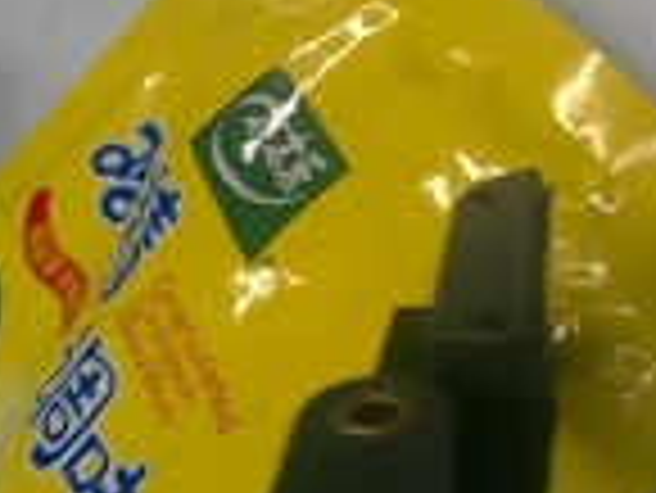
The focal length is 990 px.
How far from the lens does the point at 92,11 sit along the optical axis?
244 millimetres

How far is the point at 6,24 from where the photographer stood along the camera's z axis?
0.272 meters

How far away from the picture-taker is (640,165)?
3.96 inches

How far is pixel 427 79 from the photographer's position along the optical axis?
4.93 inches

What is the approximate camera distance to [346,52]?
0.474ft

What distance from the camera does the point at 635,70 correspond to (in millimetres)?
125

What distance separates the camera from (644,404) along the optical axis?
0.091 meters

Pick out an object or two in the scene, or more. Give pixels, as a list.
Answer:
- pouch (282, 228)
